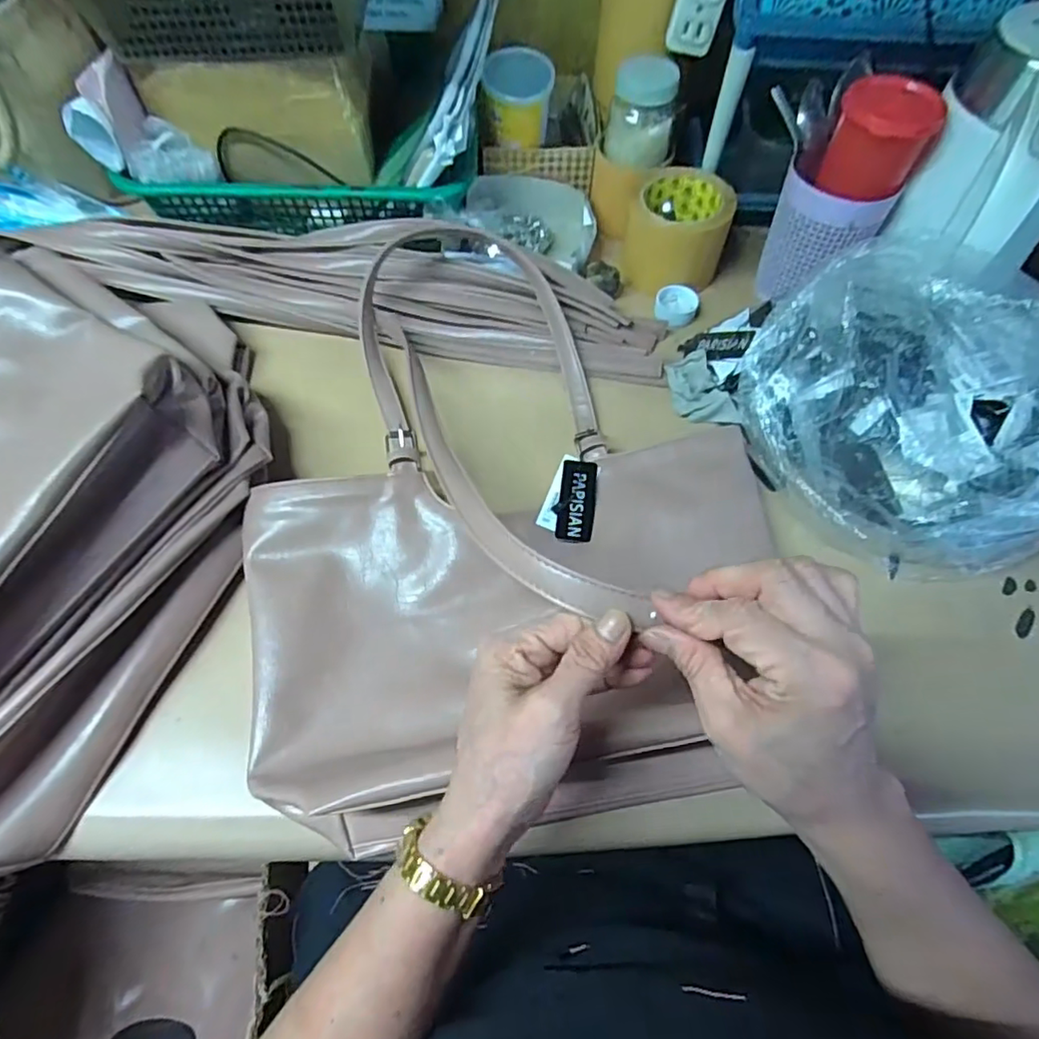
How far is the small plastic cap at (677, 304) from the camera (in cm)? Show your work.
Edge pixels: (653, 306), (700, 306)
Physical size ~ 4.7 cm
Size in pixels = 700 - 653 = 47 px
Focal length ~ 590 px
Depth = focal length * physical size / size in pixels = 590 * 4.7 / 47 = 59.0 cm
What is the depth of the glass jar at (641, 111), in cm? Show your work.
Edge pixels: (652, 54), (632, 168)
Physical size ~ 11.3 cm
Size in pixels = sqrt((652 - 632)**2 + (168 - 54)**2) = 116 px
Depth = focal length * physical size / size in pixels = 590 * 11.3 / 116 = 57.5 cm
